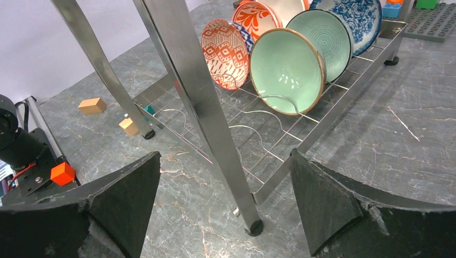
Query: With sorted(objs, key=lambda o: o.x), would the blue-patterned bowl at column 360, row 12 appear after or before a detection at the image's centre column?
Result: after
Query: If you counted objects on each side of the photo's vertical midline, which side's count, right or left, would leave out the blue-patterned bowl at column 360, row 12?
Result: left
